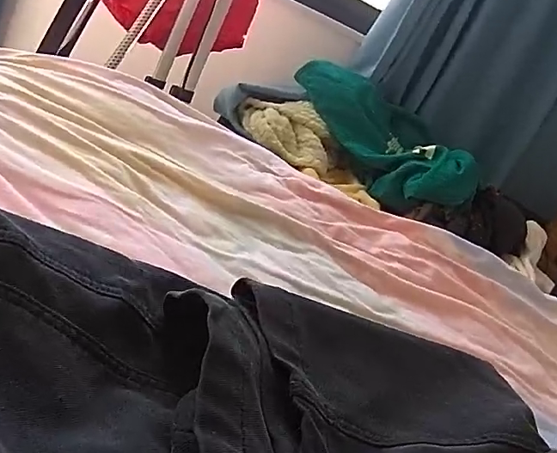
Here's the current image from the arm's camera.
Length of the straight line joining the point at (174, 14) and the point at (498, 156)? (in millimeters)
~1238 mm

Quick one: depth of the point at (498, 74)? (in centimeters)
Somewhere near 208.8 cm.

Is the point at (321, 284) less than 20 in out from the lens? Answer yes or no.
no

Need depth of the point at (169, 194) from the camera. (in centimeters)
68.0 cm, roughly.

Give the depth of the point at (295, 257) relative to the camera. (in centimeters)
70.1 cm or so.

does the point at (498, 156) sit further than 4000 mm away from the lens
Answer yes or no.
no

